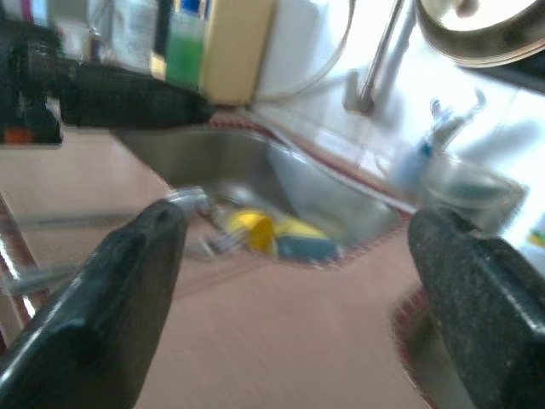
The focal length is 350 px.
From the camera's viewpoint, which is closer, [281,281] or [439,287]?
[439,287]

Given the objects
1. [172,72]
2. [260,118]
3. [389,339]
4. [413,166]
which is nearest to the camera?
[389,339]

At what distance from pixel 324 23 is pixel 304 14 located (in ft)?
0.181

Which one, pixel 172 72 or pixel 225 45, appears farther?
pixel 225 45

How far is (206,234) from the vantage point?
12.42 inches

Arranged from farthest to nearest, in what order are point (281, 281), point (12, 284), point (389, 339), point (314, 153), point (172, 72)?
point (314, 153)
point (172, 72)
point (281, 281)
point (389, 339)
point (12, 284)

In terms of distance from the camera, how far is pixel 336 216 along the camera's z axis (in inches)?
24.05

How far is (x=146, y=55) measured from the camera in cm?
86.3

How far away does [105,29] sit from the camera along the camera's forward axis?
967 millimetres

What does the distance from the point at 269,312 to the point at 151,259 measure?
19.2cm

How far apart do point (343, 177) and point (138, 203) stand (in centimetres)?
36.1

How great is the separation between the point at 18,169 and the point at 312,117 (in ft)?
1.751

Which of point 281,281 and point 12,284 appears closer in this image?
point 12,284

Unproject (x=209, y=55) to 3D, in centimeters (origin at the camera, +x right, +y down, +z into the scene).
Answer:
(-12.0, -27.7, 65.7)

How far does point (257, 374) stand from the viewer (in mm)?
202

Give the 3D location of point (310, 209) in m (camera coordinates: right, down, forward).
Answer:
(0.071, 0.017, 0.648)

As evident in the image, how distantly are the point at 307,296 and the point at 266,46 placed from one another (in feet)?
2.150

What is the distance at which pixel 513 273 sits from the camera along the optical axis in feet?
0.210

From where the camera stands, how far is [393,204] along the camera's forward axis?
526 millimetres

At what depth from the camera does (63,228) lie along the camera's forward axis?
0.884ft

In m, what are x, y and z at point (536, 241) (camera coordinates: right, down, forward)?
(0.322, 0.051, 0.415)

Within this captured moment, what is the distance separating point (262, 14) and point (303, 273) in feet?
1.992

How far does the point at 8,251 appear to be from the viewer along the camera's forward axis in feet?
0.776
